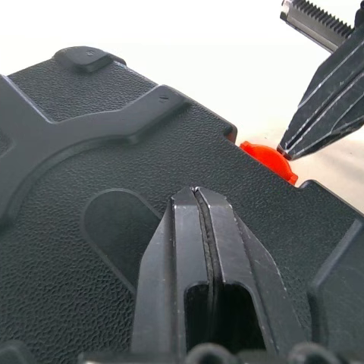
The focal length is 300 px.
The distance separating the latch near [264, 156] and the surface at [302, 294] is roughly 0.056 meters.
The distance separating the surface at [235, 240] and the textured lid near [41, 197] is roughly 0.071 meters.
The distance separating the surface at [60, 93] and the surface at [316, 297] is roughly 0.130 meters.
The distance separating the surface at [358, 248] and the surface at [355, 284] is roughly 0.013 meters.
